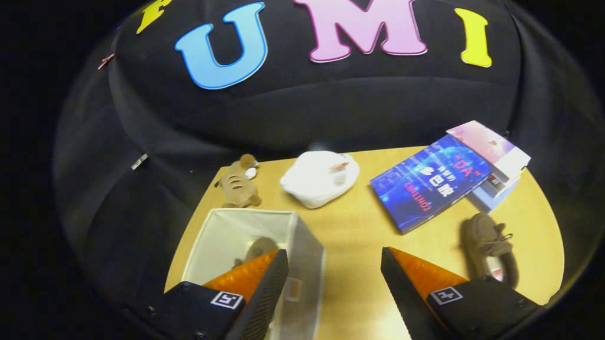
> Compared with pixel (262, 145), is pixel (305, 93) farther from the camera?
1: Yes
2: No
2
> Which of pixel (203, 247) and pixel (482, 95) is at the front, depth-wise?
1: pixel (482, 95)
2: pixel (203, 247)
2
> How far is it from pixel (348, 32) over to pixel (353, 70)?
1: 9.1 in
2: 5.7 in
2
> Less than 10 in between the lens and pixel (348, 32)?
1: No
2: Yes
1
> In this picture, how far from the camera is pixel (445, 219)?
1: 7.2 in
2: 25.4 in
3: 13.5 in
3
